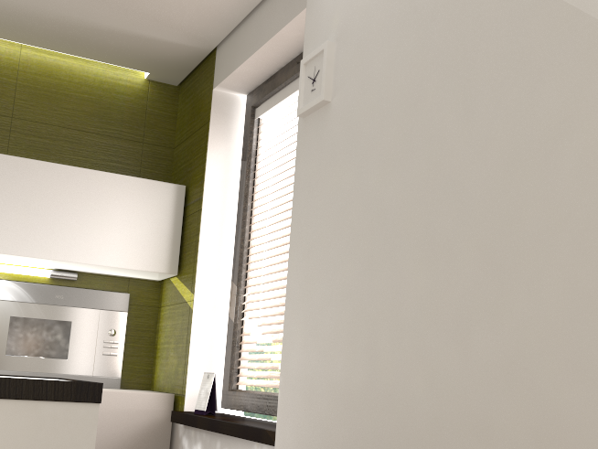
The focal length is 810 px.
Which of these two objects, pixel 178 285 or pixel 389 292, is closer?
pixel 389 292

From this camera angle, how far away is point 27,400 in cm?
207

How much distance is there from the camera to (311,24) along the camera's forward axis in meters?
2.55

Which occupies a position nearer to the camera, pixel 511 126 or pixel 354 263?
pixel 511 126

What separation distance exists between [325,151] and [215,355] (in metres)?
1.57

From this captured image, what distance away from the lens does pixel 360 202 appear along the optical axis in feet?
6.83

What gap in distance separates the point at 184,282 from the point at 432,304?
7.22 feet

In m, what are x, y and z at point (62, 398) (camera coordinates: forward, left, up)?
(2.10, 0.61, -0.45)

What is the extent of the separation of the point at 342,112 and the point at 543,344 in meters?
1.05

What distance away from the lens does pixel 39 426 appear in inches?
81.7

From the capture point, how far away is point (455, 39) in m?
1.79

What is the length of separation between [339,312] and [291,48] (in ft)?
4.91

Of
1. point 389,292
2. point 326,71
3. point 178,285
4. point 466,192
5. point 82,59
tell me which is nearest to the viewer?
point 466,192

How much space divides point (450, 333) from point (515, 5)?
670 millimetres

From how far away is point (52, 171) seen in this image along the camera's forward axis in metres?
3.65

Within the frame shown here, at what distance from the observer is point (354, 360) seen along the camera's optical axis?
6.53ft

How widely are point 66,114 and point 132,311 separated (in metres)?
1.02

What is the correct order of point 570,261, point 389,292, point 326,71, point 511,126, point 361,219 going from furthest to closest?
point 326,71, point 361,219, point 389,292, point 511,126, point 570,261

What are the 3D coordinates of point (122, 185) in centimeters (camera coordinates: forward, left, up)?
(377, 81, 18)

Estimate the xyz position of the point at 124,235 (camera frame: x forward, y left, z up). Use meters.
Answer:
(3.74, 0.79, -0.05)

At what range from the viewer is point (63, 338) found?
3.87 metres

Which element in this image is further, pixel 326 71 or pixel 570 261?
pixel 326 71

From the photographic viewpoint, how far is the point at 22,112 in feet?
13.0
